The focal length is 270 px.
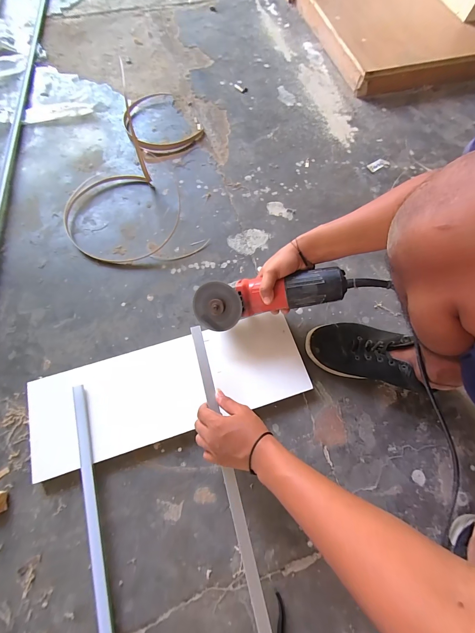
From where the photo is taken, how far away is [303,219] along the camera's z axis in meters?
0.674

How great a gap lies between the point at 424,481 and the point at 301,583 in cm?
26.7

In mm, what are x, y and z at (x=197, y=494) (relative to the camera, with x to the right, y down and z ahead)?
(-68, 303, 463)

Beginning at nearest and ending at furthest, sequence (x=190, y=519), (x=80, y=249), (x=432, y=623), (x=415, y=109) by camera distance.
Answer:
(x=432, y=623) → (x=190, y=519) → (x=80, y=249) → (x=415, y=109)

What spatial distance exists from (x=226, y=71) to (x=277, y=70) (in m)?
0.167

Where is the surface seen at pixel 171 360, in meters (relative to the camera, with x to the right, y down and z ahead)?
(-0.129, 0.085, 0.533)

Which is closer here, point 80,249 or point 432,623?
point 432,623

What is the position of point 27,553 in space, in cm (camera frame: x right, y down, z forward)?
(-33.4, 37.7, 43.3)

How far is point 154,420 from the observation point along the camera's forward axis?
0.492 m

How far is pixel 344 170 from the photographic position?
0.731m

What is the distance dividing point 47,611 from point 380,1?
1.745 metres

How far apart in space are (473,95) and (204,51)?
872 mm

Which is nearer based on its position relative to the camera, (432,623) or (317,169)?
(432,623)

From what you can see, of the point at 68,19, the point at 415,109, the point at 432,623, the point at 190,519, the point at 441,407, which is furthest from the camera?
the point at 68,19

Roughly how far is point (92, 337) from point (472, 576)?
0.609m

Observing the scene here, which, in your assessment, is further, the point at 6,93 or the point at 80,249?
the point at 6,93

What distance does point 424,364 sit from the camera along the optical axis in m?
0.443

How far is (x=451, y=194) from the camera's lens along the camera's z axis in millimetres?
199

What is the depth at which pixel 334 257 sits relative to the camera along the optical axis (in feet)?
1.518

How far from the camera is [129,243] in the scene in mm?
635

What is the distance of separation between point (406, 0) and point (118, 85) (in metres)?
0.986

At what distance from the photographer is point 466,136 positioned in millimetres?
808

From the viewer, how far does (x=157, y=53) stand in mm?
886
